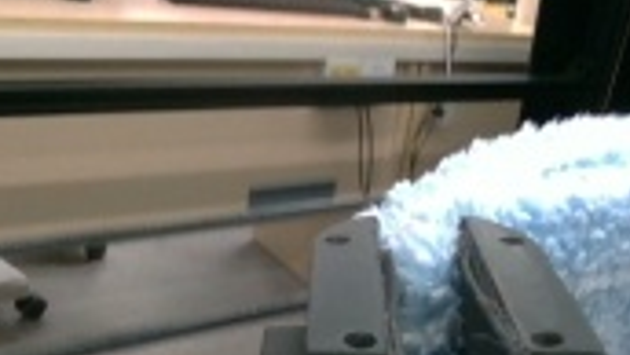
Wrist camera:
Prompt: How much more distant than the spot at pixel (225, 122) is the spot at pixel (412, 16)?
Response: 0.32 meters.

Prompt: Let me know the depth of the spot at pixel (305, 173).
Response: 1.68 meters.

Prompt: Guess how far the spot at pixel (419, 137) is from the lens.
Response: 1.79 meters.

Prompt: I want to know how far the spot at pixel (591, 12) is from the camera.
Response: 1.51 meters.

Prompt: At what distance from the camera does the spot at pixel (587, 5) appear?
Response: 1.50 meters.

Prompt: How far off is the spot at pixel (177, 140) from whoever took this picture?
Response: 1.48 meters.

